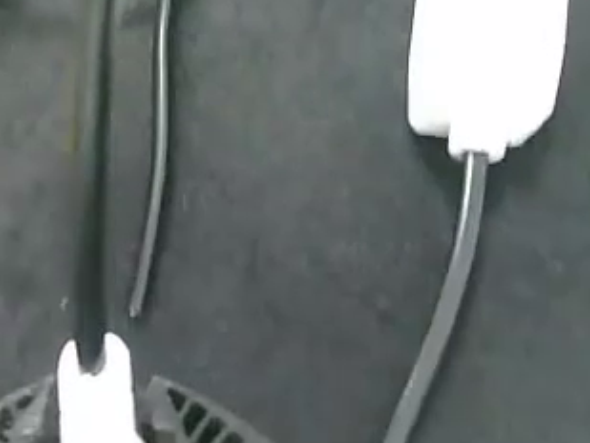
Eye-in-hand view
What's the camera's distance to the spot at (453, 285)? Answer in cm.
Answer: 19.6 cm
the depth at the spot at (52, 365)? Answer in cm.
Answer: 18.5 cm
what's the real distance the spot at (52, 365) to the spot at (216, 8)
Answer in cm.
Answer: 9.6 cm
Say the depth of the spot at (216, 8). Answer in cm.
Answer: 21.8 cm
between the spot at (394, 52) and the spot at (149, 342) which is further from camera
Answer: the spot at (394, 52)
